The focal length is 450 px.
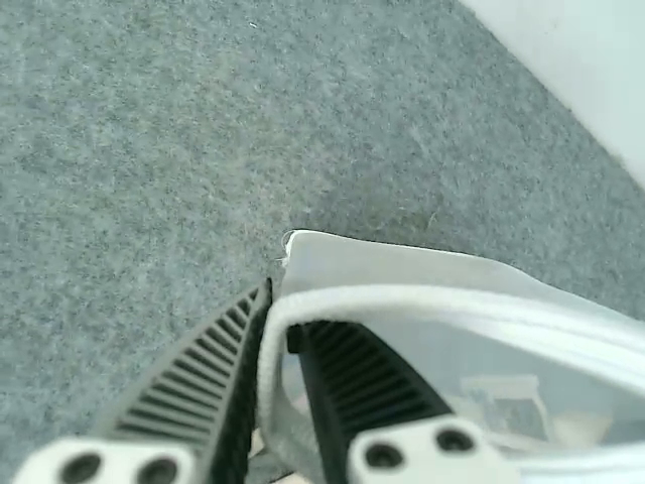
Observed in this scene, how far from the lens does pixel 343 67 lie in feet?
1.026

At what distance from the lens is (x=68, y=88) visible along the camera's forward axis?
252 mm

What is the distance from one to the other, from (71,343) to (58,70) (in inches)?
5.87

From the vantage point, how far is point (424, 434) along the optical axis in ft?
0.252

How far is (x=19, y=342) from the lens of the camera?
0.231 m

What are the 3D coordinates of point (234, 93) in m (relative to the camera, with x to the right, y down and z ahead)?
(-0.055, -0.096, 0.285)

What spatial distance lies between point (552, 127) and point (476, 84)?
0.257ft

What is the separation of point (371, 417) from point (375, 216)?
0.750 feet

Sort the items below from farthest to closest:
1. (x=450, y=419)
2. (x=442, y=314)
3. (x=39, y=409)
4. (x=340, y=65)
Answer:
(x=340, y=65), (x=39, y=409), (x=442, y=314), (x=450, y=419)

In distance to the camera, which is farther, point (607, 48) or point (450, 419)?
point (607, 48)

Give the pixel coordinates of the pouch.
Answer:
[454, 332]

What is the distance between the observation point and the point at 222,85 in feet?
0.926

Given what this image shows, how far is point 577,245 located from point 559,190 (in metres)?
0.047

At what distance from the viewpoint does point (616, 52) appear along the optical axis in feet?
1.082

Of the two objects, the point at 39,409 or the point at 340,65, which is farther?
the point at 340,65

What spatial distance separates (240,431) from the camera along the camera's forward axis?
0.095 meters

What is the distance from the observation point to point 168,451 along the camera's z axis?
0.239 feet

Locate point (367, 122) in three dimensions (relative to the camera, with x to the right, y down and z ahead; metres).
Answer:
(0.032, -0.086, 0.314)
